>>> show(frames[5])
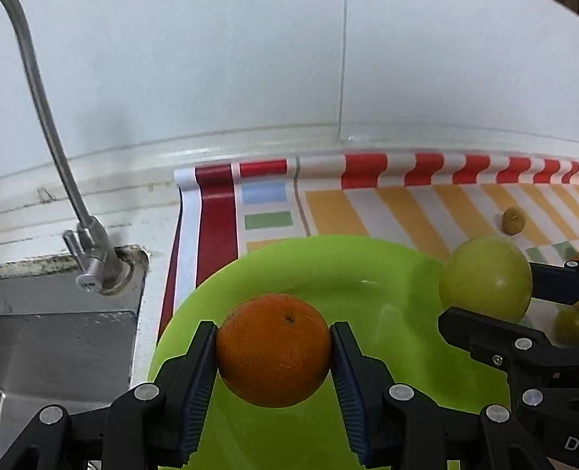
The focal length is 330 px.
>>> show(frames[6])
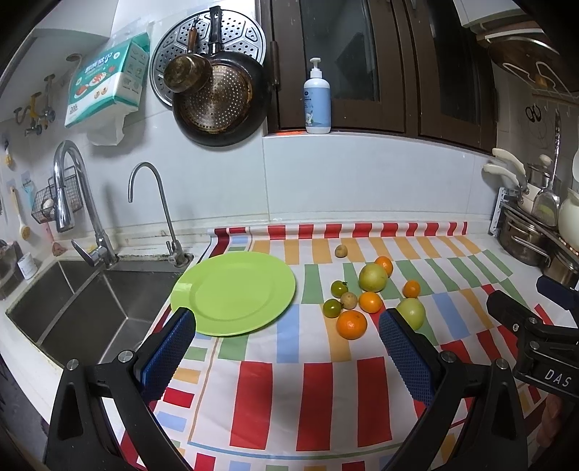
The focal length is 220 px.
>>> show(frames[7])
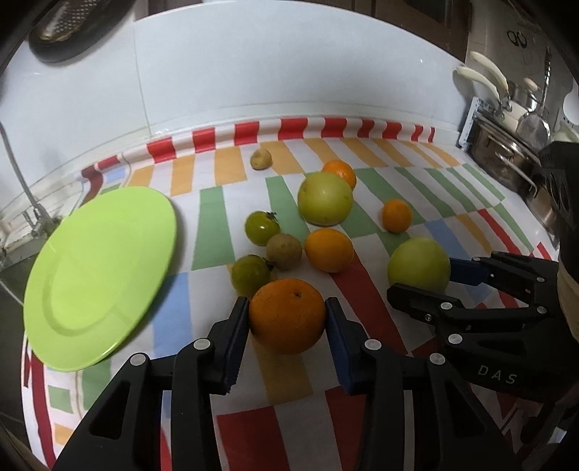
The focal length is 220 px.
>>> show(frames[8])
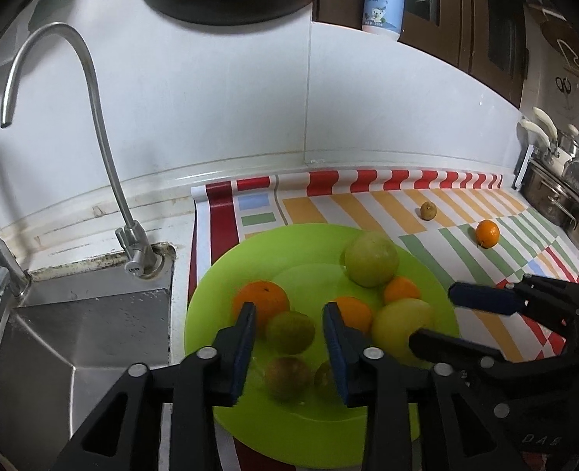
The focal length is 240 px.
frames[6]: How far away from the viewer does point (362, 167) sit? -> Roughly 47.4 centimeters.
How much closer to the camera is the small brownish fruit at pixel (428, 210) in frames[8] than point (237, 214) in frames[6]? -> 24.7 centimeters.
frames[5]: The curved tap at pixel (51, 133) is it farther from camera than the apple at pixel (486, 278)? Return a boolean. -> True
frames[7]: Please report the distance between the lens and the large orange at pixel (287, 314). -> Roughly 9.9 centimeters.
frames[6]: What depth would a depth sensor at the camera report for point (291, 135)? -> Roughly 45.2 centimeters.
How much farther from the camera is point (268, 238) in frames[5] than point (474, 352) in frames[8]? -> 19.6 centimeters.
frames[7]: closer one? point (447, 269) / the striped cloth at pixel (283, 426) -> The striped cloth at pixel (283, 426).
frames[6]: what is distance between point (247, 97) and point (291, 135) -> Roughly 13.0 centimeters.
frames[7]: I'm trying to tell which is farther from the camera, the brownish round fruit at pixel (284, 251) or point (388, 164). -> Point (388, 164).
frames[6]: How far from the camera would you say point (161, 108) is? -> Roughly 40.2 centimeters.
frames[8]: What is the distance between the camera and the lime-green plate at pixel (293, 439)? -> Roughly 10.0 centimeters.
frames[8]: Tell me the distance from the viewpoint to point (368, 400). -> Roughly 6.2 centimeters.
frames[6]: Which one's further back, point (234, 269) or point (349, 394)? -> Point (234, 269).
